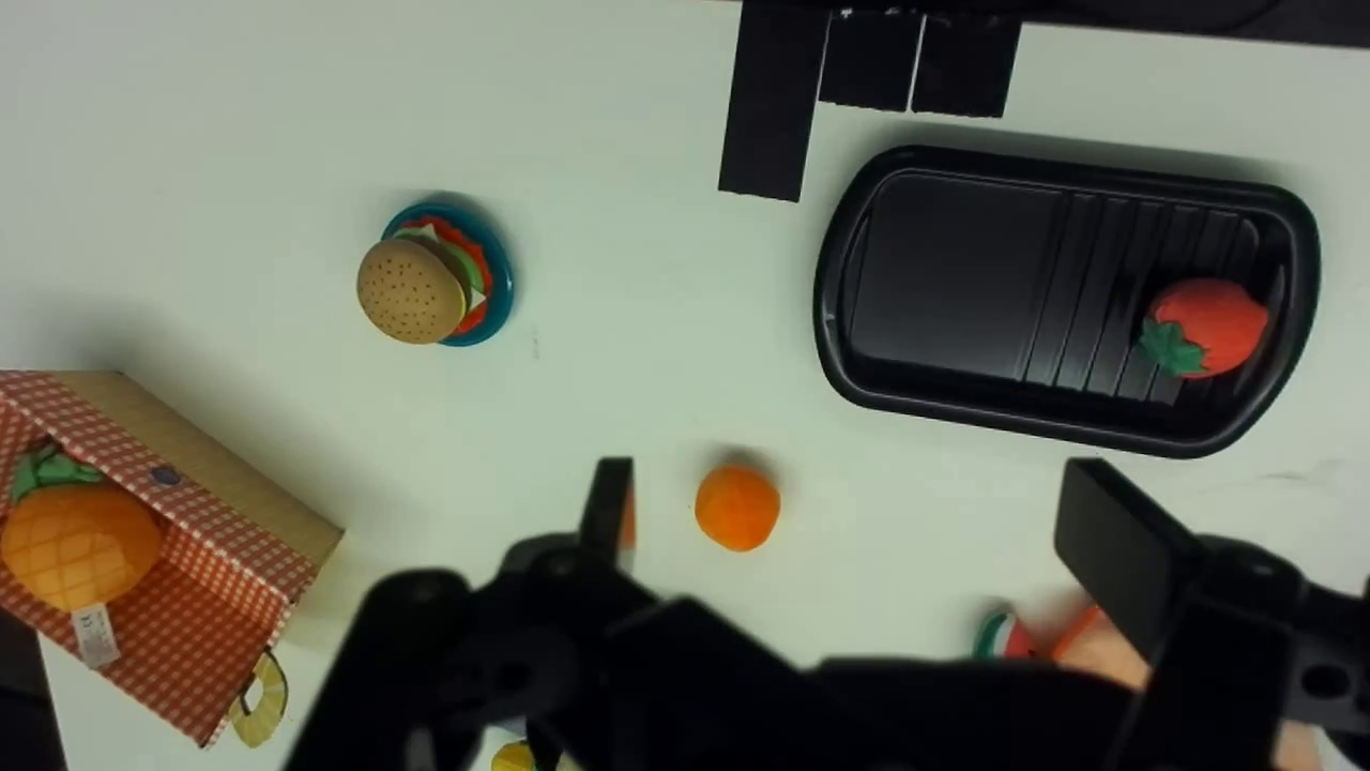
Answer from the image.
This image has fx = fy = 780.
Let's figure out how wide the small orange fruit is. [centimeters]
5.4

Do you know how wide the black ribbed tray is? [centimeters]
15.3

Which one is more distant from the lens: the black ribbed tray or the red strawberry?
black ribbed tray

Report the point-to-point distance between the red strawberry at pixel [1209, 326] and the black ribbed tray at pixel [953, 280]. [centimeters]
13.2

